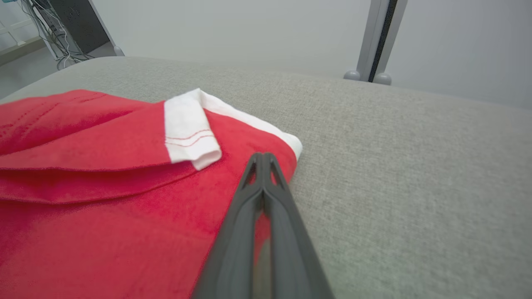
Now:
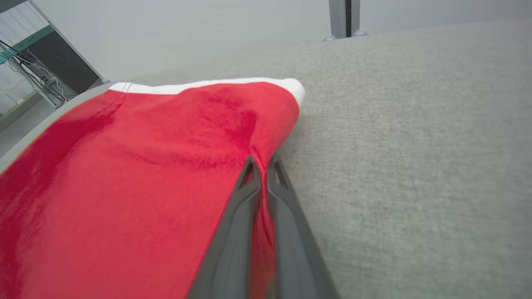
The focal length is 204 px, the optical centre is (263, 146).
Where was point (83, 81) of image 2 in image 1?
[92, 41]
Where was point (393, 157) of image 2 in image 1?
[427, 239]
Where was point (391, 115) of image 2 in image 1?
[427, 190]
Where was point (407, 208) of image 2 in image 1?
out of view
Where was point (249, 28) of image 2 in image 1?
[278, 41]
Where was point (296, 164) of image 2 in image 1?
[326, 218]
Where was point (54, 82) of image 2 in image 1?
[62, 34]
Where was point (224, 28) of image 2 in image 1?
[254, 33]
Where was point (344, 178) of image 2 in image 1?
[376, 250]
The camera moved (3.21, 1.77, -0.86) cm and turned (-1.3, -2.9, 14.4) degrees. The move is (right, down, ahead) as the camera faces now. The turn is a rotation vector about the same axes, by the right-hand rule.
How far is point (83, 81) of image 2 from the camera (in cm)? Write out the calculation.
Match in image 1: (92, 41)
Lens distortion: too large to triangulate
Depth: about 157.8 cm
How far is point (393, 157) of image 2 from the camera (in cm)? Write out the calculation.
Match in image 1: (427, 239)
Lens distortion: too large to triangulate
Depth: about 11.1 cm
